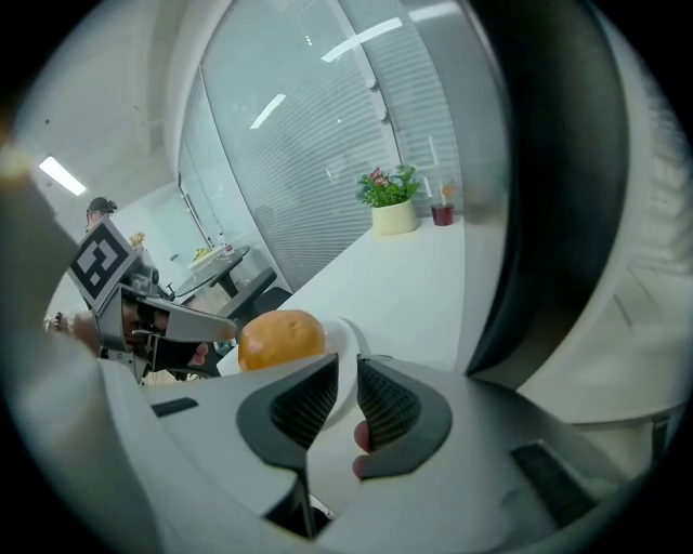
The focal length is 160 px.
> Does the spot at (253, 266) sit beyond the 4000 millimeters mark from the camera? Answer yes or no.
no
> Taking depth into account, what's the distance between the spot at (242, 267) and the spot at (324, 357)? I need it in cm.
roughly 222.3 centimeters
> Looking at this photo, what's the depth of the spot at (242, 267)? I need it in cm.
roughly 187.9 centimeters
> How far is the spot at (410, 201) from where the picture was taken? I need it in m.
roughly 0.389 meters
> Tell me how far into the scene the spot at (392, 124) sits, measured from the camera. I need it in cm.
roughly 36.6 centimeters
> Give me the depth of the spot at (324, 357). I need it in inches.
roughly 3.9 inches
